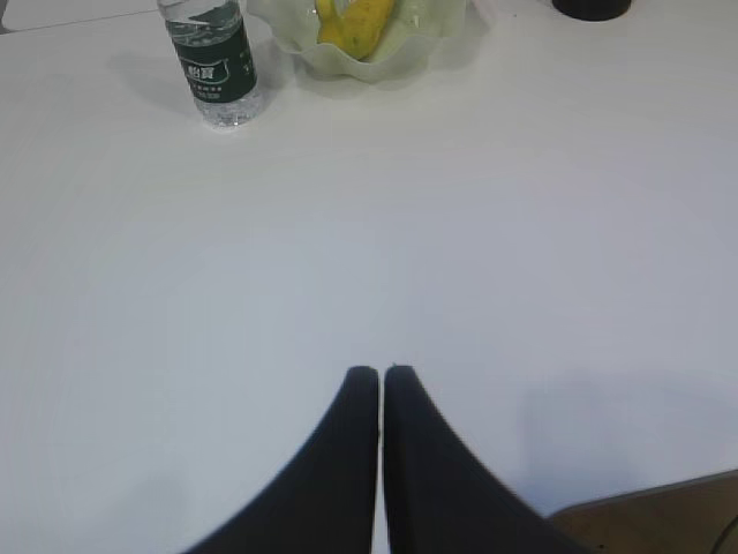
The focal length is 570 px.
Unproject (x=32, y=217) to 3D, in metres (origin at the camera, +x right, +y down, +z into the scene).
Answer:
(-0.269, -0.032, 0.458)

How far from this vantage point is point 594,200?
1.413ft

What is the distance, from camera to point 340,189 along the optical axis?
1.492ft

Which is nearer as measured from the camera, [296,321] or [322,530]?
[322,530]

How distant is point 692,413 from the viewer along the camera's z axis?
331 mm

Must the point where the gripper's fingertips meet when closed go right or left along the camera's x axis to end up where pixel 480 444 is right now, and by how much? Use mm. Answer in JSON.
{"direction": "right", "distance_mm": 61}

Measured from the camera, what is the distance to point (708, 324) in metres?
0.363

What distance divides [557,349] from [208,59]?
0.341 metres

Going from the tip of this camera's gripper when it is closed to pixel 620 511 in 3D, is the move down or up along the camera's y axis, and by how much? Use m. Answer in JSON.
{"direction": "down", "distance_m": 0.098}

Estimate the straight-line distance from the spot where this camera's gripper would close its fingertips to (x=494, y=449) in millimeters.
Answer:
230

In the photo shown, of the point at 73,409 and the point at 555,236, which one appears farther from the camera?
the point at 555,236

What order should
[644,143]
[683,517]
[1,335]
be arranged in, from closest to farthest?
[683,517]
[1,335]
[644,143]

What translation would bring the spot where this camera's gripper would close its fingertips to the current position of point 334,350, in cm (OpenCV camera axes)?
(-2.5, 2.9, 24.9)

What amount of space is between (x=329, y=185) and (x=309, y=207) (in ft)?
0.089

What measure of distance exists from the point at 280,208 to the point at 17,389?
21.4 centimetres

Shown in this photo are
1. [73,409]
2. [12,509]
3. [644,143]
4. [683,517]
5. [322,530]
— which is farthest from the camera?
[644,143]

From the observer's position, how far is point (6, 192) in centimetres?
47.6

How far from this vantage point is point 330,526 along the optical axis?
0.216ft

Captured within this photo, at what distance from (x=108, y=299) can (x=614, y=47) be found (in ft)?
1.627

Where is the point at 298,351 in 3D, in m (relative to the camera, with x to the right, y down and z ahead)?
(-0.047, 0.061, 0.372)

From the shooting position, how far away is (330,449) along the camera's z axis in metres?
0.085

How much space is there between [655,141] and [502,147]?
4.81 inches

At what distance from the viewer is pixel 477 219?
426mm

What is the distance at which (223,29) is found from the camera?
0.446 m

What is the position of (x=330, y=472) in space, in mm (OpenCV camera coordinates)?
(-5, 30, 79)

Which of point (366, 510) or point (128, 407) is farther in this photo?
point (128, 407)

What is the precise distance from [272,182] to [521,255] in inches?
8.11
